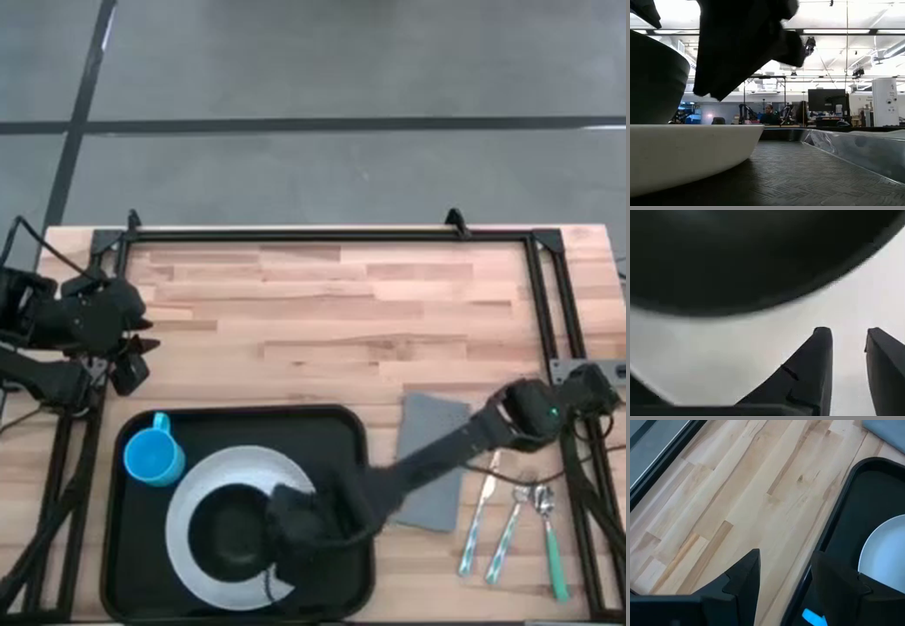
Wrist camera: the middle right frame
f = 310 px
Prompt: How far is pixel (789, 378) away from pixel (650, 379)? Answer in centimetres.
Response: 13.2 centimetres

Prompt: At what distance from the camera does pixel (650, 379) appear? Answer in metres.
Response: 0.182 metres

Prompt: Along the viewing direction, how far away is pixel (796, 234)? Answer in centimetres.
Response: 16.7 centimetres

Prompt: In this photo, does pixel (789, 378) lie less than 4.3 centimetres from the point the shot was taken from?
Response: No

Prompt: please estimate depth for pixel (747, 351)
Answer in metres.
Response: 0.177 metres

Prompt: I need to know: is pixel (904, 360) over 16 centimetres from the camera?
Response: No

